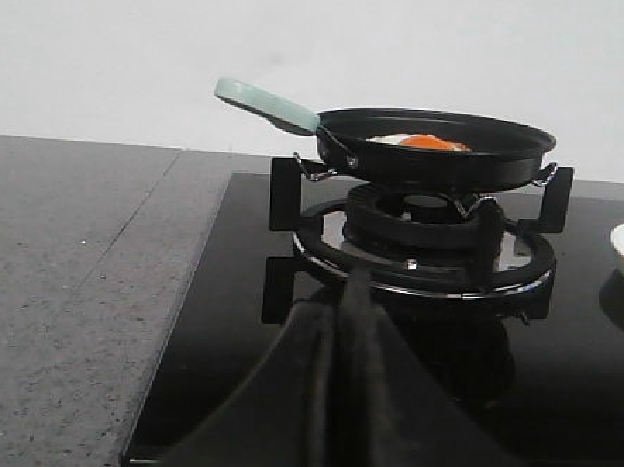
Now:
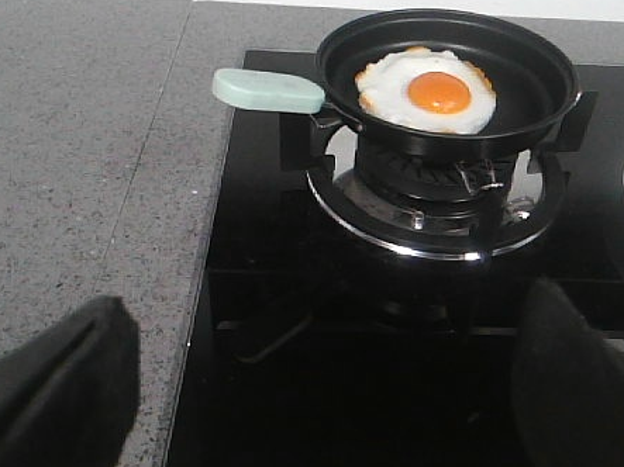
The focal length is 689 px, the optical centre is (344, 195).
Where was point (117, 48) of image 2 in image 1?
[107, 170]
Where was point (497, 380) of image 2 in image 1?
[512, 383]
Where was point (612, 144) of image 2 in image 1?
[592, 240]
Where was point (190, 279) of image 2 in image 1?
[169, 306]
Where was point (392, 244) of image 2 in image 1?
[383, 283]
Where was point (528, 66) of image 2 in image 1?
[506, 146]
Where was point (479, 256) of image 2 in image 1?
[478, 296]
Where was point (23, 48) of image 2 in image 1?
[13, 166]
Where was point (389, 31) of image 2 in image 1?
[374, 121]
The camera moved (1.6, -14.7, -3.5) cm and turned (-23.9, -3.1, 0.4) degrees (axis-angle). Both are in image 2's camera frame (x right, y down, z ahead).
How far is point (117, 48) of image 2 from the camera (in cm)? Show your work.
Match in image 1: (107, 170)
Lens distortion: small
Without the rotation = (107, 170) rotated by (23.9, 3.1, -0.4) degrees = (124, -136)
Parallax in y = -136 − 48 = -184 px
Pixels from centre = -136 − 195 = -331 px
Depth = (focal length × move down − pixels from centre × move ahead) / parallax = (689 × (-14.7) − (-331) × (-3.5)) / (-184) = (-10128.3 − 1158.5) / (-184) = -11286.8 / (-184) = 61.3 cm
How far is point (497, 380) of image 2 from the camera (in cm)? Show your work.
Match in image 1: (512, 383)
Lens distortion: small
Without the rotation = (512, 383) rotated by (23.9, 3.1, -0.4) degrees = (548, 90)
Parallax in y = 90 − 380 = -290 px
Pixels from centre = 90 − 195 = -105 px
Depth = (focal length × move down − pixels from centre × move ahead) / parallax = (689 × (-14.7) − (-105) × (-3.5)) / (-290) = (-10128.3 − 367.5) / (-290) = -10495.8 / (-290) = 36.2 cm
